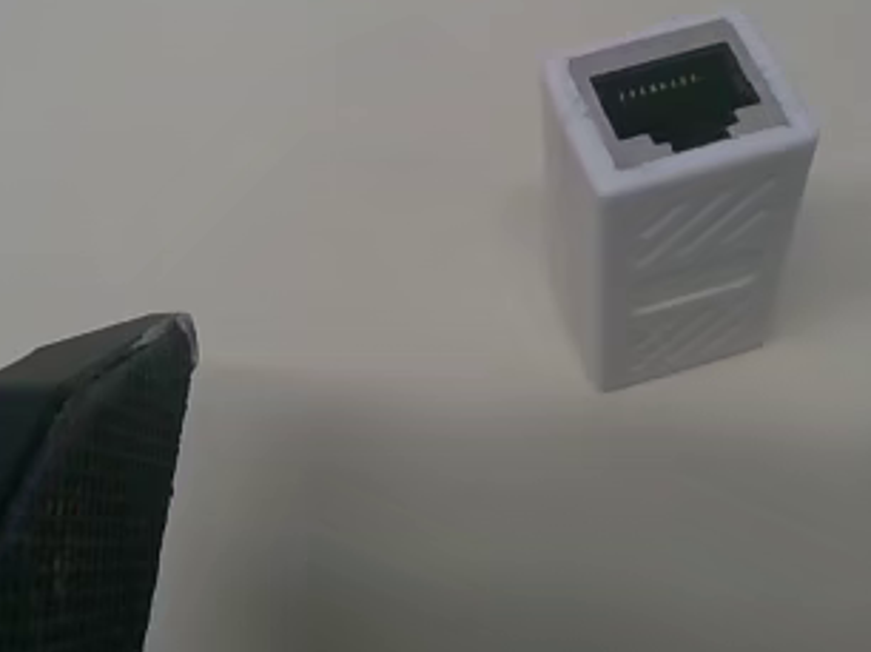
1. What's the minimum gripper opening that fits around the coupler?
0.025 m.
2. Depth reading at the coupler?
0.092 m.
